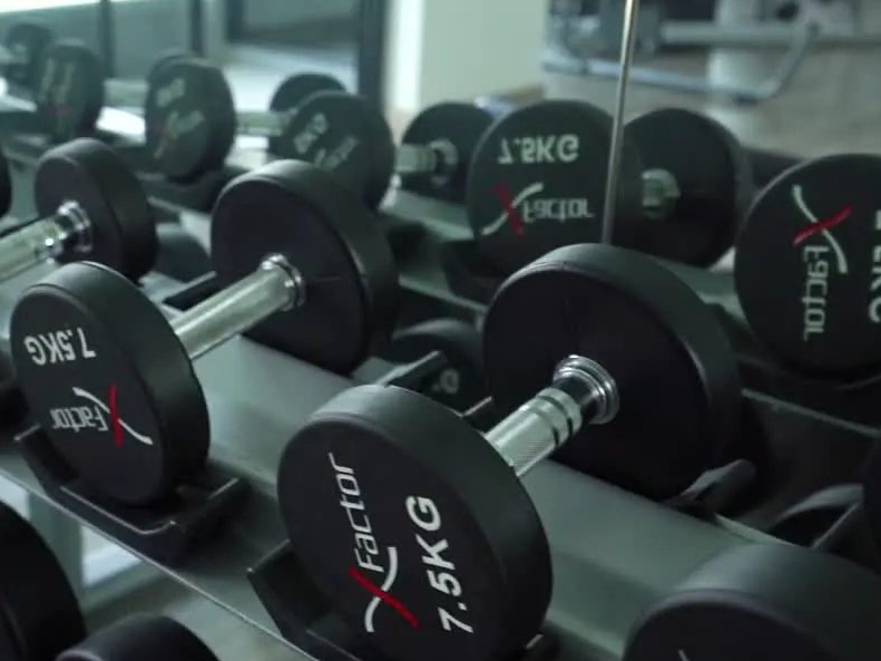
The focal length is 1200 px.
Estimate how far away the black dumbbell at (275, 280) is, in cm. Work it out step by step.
Edges: (43, 429), (368, 209)
Real size ≈ 29.6 cm
Size in the image = √((368 − 43)² + (429 − 209)²) = 392 px
Distance = focal length × real size ÷ size in the image = 1200 × 29.6 ÷ 392 = 90.6 cm
